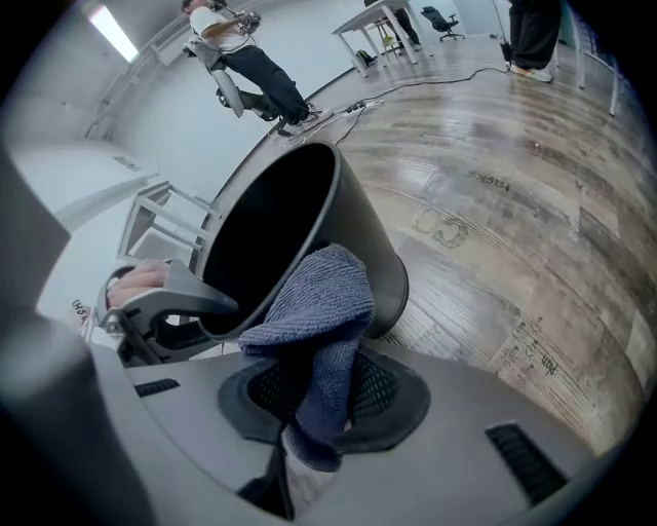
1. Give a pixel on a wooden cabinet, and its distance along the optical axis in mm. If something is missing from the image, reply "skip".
skip
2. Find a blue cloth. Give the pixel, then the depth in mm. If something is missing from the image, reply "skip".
<323, 309>, 70 mm
